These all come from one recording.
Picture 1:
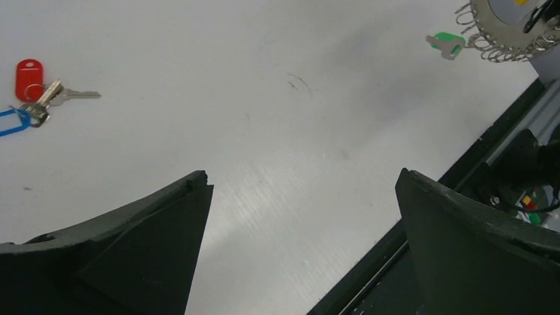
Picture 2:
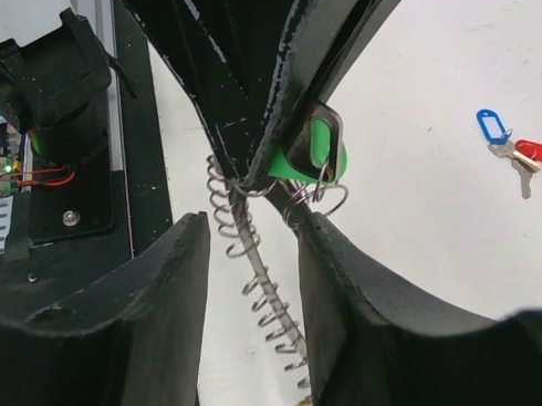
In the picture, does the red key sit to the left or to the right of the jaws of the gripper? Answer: right
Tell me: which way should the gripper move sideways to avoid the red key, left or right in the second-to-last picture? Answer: right
